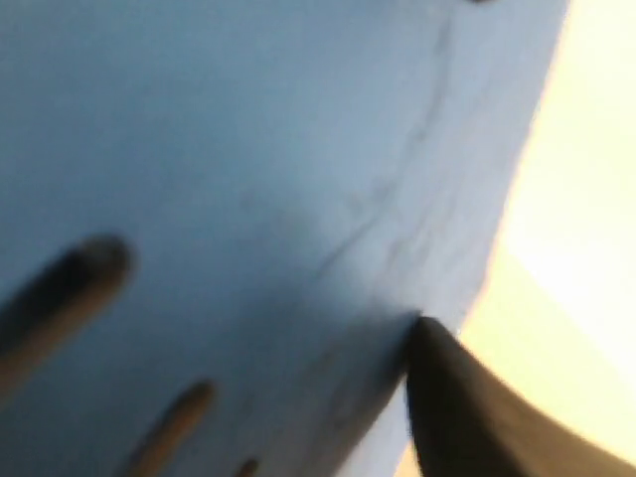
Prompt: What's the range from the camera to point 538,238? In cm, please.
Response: The distance from the camera to point 538,238 is 59.3 cm.

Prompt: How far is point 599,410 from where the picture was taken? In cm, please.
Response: The range from the camera to point 599,410 is 54.5 cm.

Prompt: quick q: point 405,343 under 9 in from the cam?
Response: yes

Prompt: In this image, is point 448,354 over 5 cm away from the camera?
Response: yes

